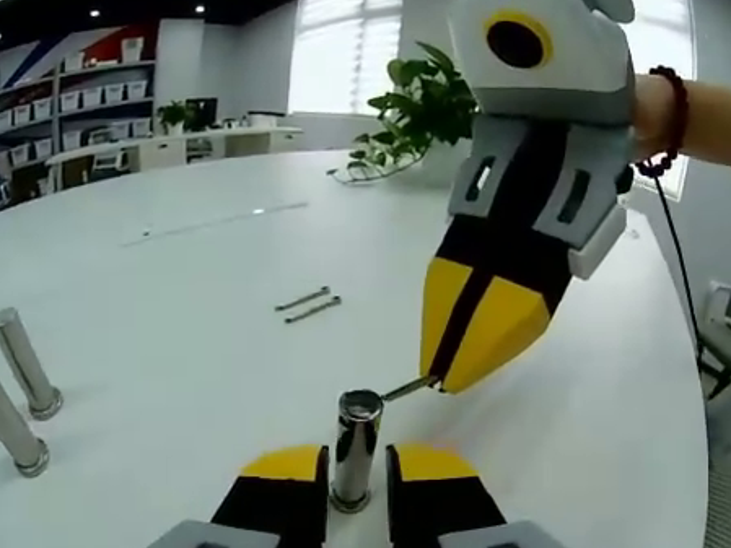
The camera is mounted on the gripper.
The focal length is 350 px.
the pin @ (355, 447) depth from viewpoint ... 10.2 cm
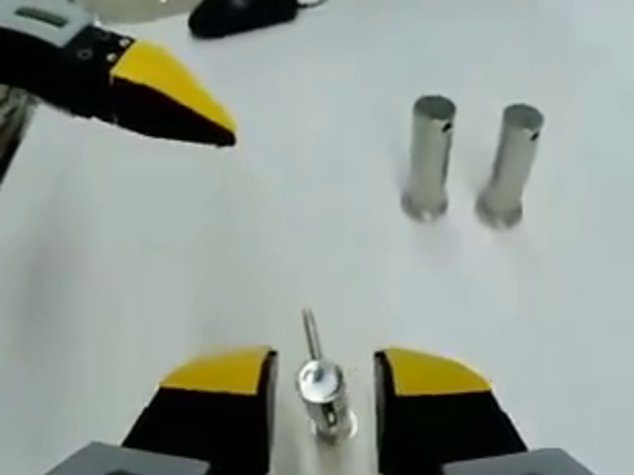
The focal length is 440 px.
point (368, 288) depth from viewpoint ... 20.5 cm
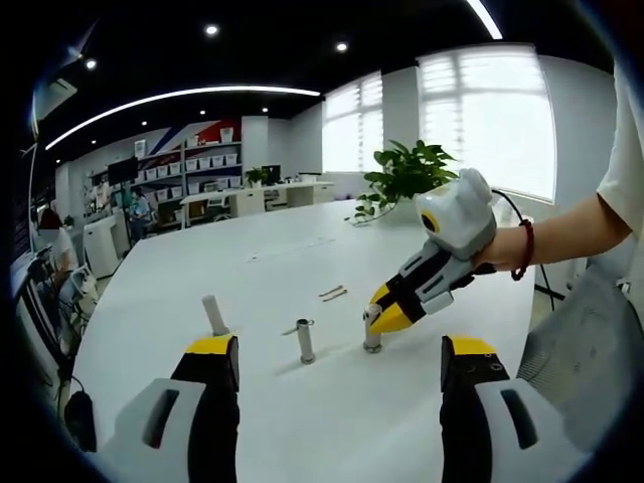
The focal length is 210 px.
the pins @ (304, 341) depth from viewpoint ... 22.0 cm
